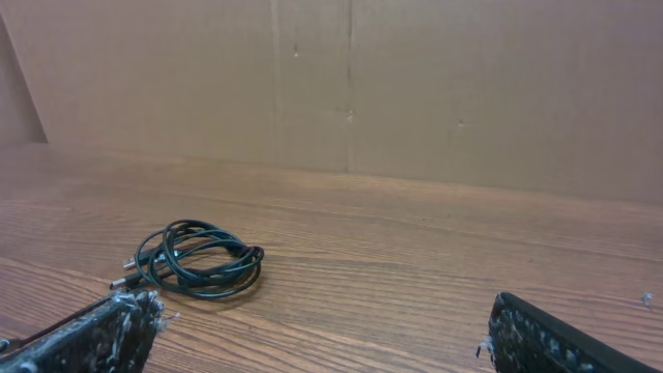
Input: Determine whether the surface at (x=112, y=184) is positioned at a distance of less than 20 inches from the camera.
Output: no
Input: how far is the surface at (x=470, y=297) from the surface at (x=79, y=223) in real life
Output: 21.6 inches
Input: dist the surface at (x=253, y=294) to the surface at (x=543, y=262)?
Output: 13.3 inches
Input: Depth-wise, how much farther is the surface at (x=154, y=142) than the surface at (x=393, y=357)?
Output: 19.0 inches
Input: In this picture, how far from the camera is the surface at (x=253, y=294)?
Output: 14.1 inches
